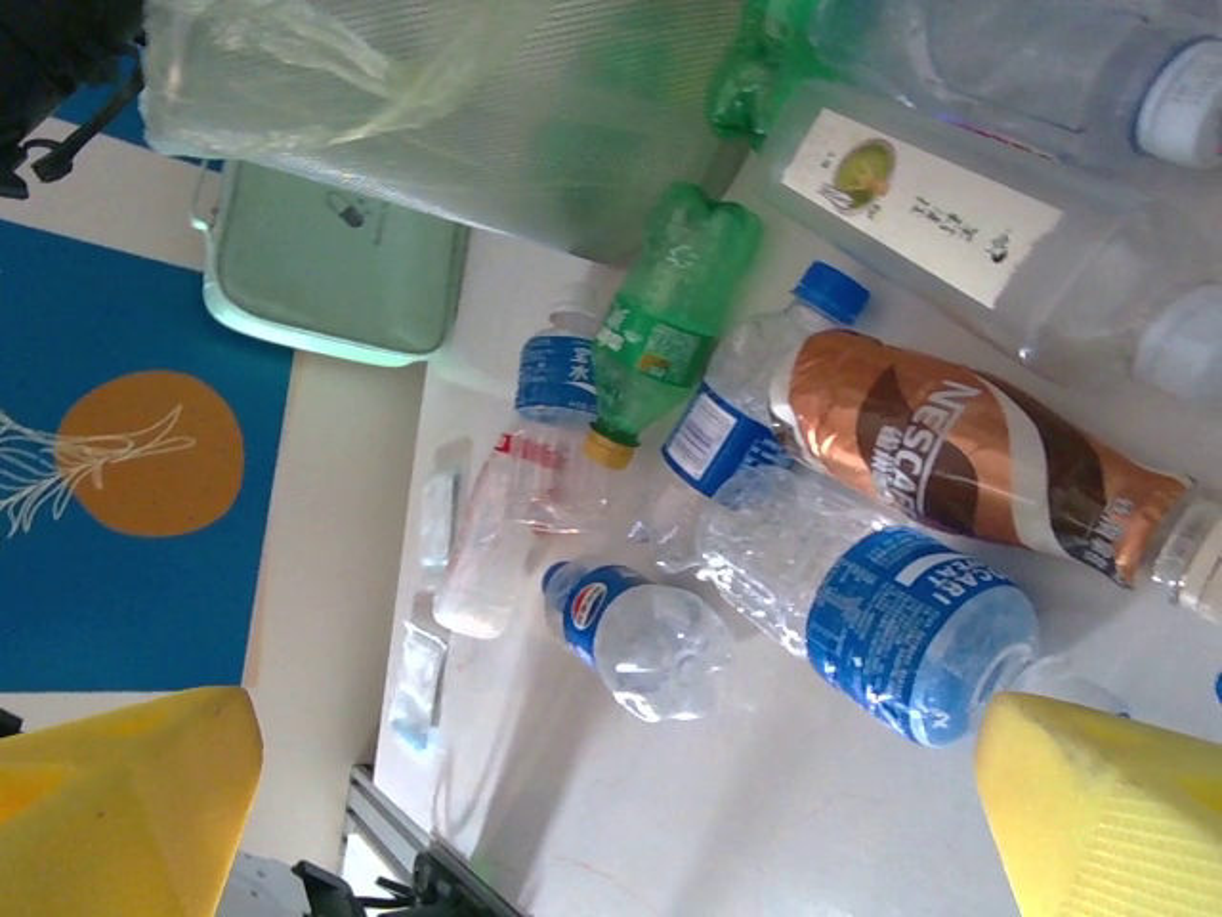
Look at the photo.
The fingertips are 215 millimeters off the table.
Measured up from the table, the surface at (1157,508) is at 32 millimeters.
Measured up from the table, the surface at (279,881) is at 140 millimeters.
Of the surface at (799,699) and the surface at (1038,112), the surface at (799,699) is lower.
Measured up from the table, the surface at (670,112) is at 58 millimeters.
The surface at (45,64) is 322 millimeters above the table.
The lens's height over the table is 273 millimeters.
